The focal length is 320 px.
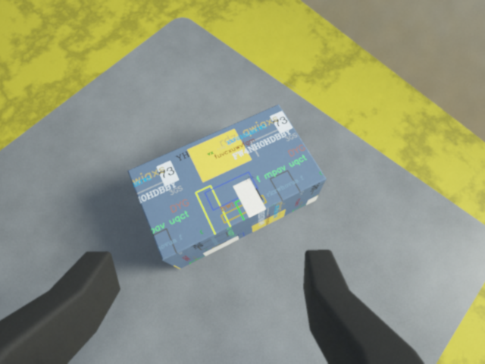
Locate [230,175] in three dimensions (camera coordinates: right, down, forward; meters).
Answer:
(-0.007, -0.004, 0.193)

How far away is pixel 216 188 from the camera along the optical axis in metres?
0.19

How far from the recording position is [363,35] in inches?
27.35

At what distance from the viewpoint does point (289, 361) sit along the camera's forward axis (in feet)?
0.63

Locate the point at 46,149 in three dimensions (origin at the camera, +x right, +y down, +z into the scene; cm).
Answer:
(-15.2, -2.6, 25.6)

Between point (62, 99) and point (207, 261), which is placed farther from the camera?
point (62, 99)

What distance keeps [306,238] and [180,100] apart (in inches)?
5.94

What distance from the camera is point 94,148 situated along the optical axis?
25.4 centimetres

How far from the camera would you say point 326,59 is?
0.28 m

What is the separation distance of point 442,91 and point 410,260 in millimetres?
557

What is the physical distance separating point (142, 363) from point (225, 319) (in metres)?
0.06

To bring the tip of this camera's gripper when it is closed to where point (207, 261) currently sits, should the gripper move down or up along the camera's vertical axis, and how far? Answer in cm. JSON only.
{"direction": "down", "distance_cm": 2.0}

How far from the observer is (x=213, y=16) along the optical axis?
11.89 inches

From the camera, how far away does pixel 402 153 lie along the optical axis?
239 mm

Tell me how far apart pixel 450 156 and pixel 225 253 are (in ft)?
0.60

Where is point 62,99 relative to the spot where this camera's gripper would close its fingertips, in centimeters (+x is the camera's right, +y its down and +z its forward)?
(-13.8, -10.2, 15.5)

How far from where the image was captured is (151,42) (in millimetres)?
291

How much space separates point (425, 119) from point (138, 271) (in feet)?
0.81

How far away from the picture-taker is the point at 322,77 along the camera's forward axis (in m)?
0.27

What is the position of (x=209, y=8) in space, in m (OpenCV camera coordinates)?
(-0.031, -0.165, 0.306)

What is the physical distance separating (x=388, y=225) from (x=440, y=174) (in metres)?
0.06
